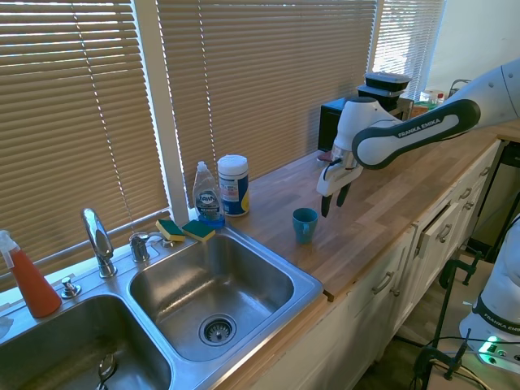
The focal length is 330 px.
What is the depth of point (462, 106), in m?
0.630
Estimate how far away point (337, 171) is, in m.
0.869
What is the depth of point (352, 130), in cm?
82.7
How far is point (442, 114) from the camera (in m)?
0.648
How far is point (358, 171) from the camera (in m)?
0.983
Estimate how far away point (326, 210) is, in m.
0.962
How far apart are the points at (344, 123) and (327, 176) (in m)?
0.141
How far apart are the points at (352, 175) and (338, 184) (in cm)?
7.5
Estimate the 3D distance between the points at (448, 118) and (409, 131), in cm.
7.3
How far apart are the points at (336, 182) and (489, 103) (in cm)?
38.2
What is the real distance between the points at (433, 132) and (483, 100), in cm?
10.1
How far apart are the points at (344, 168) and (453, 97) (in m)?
0.311
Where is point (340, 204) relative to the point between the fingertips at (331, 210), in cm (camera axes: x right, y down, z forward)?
3.0, -1.7, 2.1
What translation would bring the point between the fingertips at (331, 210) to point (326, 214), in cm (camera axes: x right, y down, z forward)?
-2.6, 1.3, -4.1
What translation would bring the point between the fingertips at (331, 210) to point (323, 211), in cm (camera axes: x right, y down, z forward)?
-3.3, 0.3, -4.1
